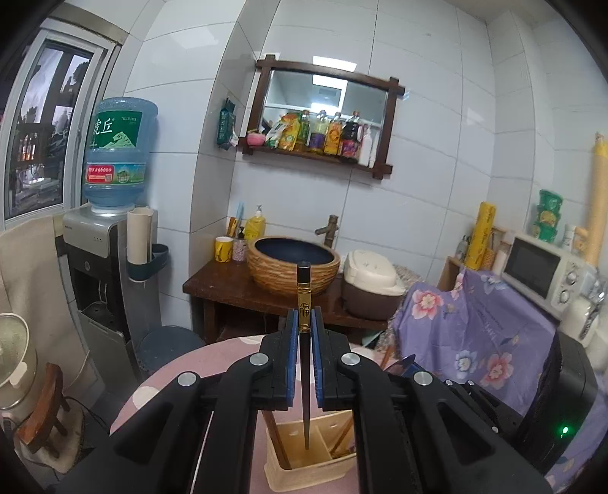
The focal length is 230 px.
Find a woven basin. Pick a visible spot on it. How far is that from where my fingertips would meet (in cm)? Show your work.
Where the fingertips would meet: pixel (304, 315), depth ~ 13.1 cm
Woven basin: pixel (271, 273), depth ~ 81.7 cm
Ahead = object depth - fingertip depth = 81.7 - 13.1 = 68.6 cm
Right of the fingertips ~ -11.9 cm
Down from the fingertips ~ 3.0 cm
Straight-line distance = sqrt(ahead**2 + right**2 + down**2) = sqrt(68.6**2 + (-11.9)**2 + 3.0**2) = 69.7 cm
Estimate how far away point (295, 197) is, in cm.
114.5
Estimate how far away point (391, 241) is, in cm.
119.9
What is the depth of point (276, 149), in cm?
99.1
